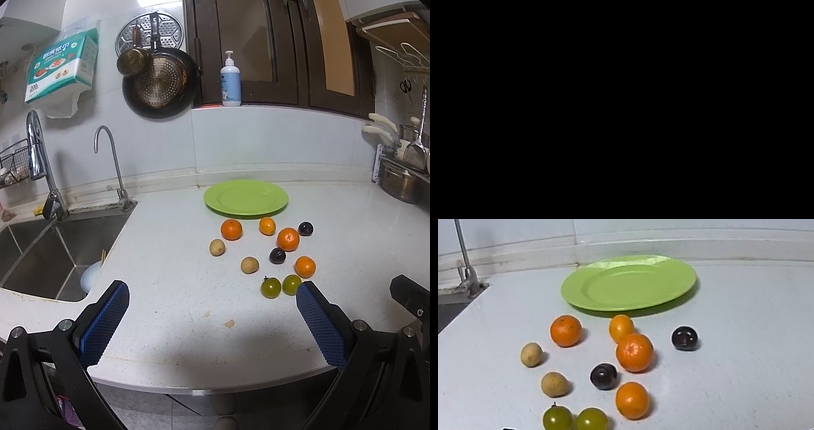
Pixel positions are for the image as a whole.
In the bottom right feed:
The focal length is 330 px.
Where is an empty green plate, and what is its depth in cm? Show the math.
Pixel: (629, 282)
Edge pixels: (562, 297), (695, 272)
Span in pixels = √((695 - 562)² + (297 - 272)²) = 135 px
Real span ≈ 21.6 cm
Distance = focal length · real span / span in pixels = 330 · 21.6 / 135 = 52.8 cm
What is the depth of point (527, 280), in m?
0.607
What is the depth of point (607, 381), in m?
0.319
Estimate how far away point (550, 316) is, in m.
0.471
